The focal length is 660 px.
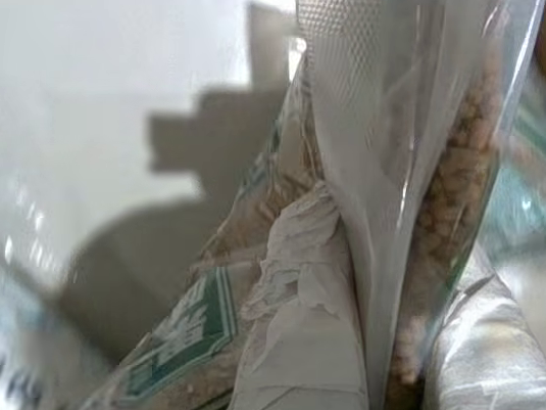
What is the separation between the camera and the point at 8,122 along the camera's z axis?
34.7cm

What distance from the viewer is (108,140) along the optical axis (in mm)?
352

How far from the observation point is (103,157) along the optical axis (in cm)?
35.2

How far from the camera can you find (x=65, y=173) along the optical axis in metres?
0.351

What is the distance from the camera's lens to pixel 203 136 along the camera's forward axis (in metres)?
0.353

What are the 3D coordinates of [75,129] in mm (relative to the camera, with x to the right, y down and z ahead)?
(-102, -38, 350)

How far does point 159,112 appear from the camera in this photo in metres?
0.352

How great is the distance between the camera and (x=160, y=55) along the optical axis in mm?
349

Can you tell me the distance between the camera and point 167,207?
35.4 cm

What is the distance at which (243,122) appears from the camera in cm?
35.2

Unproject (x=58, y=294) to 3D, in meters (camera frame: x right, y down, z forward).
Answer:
(-0.111, 0.047, 0.346)
